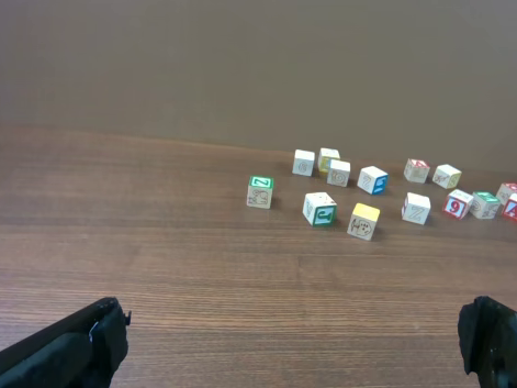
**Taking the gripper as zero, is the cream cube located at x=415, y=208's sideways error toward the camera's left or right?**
right

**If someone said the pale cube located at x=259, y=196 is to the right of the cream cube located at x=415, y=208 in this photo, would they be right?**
no

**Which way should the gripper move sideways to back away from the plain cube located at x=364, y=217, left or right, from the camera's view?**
left

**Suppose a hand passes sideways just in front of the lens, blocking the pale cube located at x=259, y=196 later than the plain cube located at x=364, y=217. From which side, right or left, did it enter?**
right

